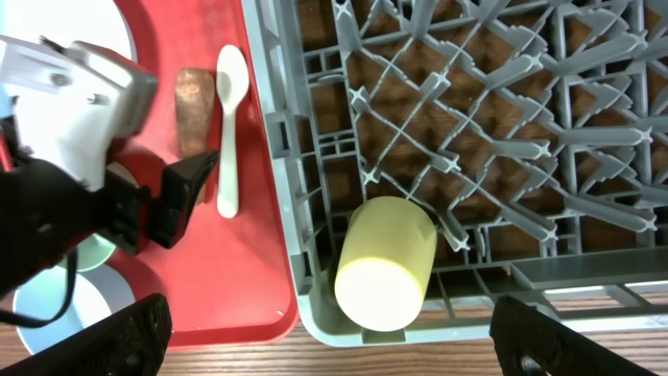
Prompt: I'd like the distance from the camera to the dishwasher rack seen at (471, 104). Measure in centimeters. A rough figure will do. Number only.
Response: 28

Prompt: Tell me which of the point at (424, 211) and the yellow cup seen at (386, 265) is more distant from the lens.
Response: point at (424, 211)

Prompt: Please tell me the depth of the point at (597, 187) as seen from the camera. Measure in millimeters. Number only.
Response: 270

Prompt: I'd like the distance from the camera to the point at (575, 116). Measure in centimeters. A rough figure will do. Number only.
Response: 26

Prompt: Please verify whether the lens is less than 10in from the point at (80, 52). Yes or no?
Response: yes

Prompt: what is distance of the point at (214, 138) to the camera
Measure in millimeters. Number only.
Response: 324

